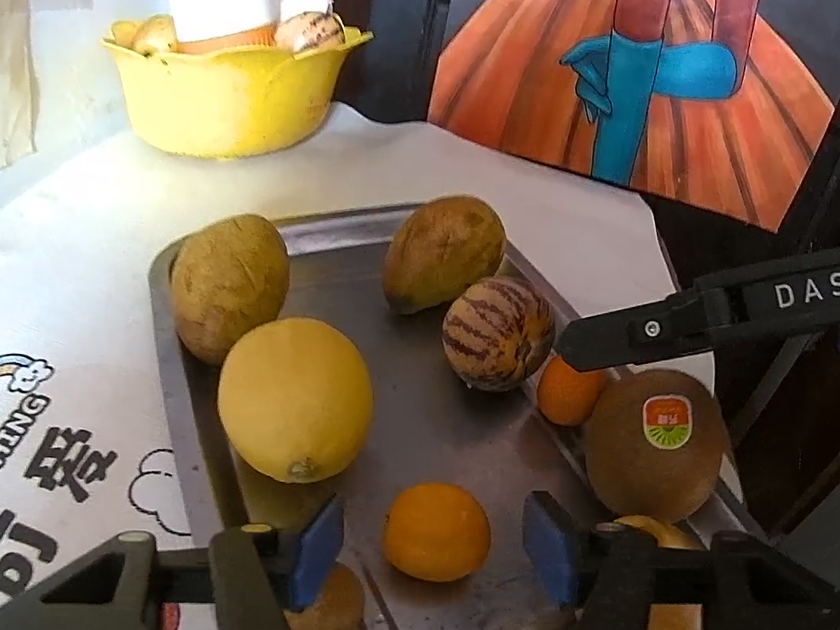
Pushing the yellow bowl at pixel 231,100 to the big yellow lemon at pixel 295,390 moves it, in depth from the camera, closer
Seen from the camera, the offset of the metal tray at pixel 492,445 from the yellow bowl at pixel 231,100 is 165 mm to the right, 218 mm down and 103 mm back.
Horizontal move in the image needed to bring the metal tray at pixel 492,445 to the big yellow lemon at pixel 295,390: left.
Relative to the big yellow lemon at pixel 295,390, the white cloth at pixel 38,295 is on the left in the image.
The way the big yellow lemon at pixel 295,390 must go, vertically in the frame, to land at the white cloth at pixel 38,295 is up.
